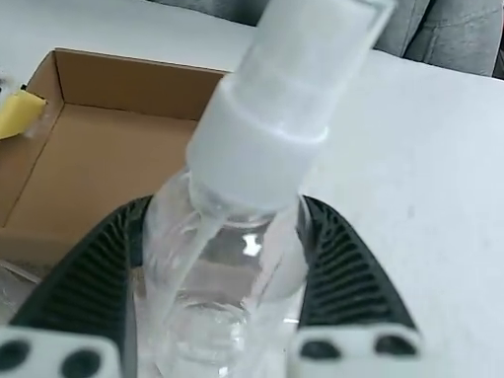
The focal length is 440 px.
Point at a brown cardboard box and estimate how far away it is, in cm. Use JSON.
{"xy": [109, 138], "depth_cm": 34.4}
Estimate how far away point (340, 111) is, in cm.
41.1
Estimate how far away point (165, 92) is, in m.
0.348
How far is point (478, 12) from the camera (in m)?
0.459
